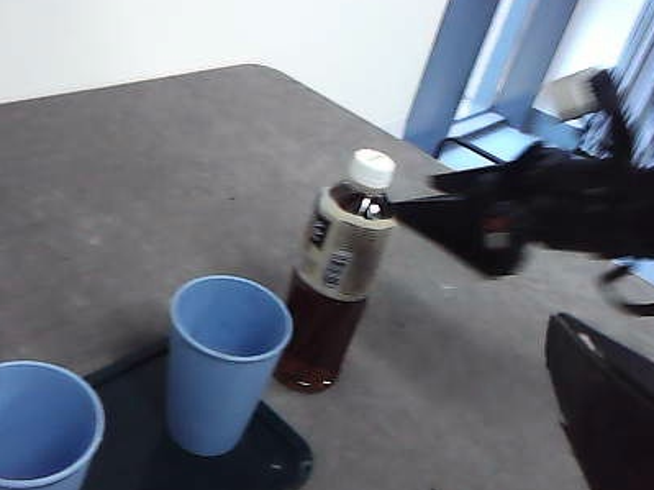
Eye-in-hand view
Q1. What gripper opening do I need for the dark tea bottle, in millimeters? Leave out the unit.
A1. 60

